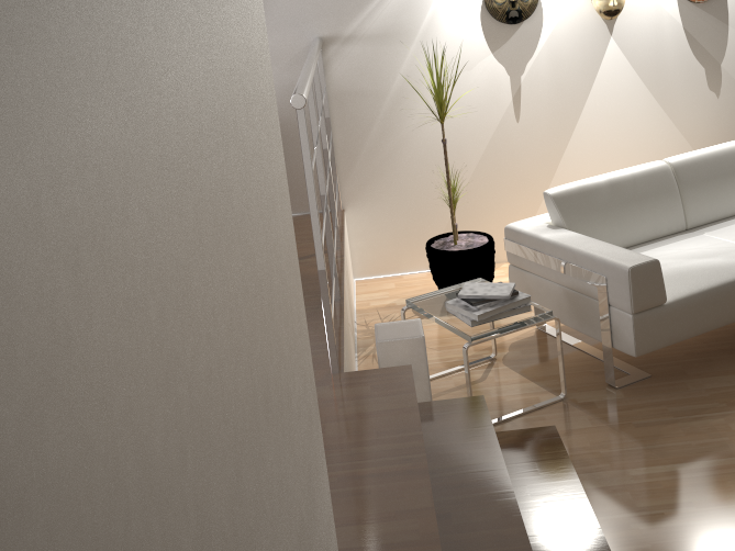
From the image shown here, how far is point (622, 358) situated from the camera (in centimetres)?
453

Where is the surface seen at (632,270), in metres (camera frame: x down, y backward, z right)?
(-0.03, -3.96, 1.07)

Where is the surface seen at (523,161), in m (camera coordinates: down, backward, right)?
(-0.68, -5.74, 0.93)

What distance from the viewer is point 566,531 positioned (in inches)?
123

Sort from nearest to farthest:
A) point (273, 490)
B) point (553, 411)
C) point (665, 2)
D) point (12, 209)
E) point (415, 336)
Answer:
point (12, 209) → point (273, 490) → point (415, 336) → point (553, 411) → point (665, 2)

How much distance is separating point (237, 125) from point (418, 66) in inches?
167

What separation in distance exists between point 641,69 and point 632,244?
1.38 meters

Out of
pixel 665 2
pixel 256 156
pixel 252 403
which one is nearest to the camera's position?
pixel 252 403

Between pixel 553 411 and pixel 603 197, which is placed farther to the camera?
pixel 603 197

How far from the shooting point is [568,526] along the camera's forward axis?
10.3 feet

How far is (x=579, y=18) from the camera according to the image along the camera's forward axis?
17.9 ft

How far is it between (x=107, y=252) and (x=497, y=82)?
5.11 meters

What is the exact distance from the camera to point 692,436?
3838 mm

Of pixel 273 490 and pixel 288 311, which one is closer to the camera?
pixel 273 490

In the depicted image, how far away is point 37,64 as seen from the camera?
22.3 inches

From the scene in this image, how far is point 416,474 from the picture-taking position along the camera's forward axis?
293 centimetres

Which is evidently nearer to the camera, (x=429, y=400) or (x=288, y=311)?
(x=288, y=311)

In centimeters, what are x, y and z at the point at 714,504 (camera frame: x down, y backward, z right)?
(75, -342, 116)

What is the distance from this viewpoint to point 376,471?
297 cm

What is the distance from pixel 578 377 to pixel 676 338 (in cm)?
48

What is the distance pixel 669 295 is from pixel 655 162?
958 mm

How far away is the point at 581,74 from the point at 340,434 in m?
3.20

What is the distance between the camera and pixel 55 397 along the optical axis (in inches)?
22.1
